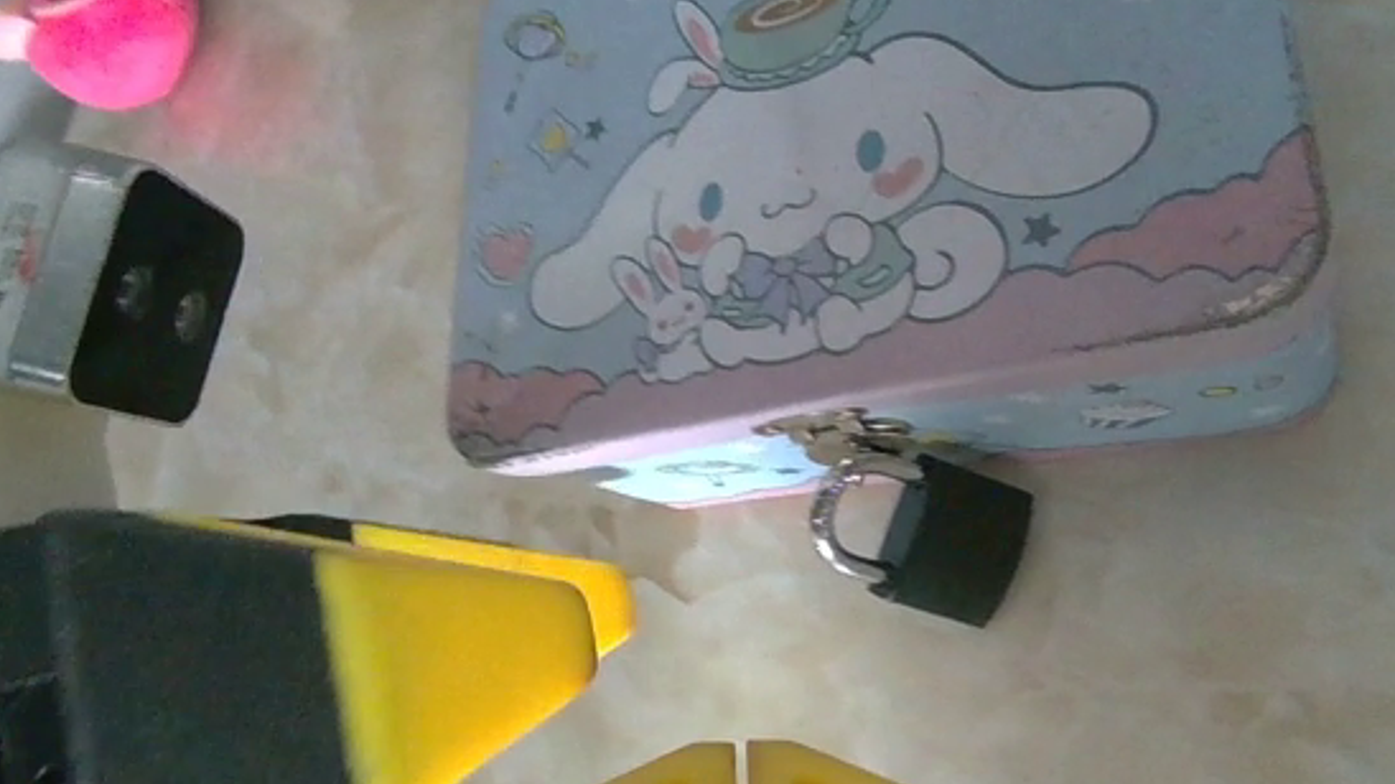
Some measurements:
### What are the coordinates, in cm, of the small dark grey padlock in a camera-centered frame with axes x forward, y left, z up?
(20.9, -4.7, -2.7)

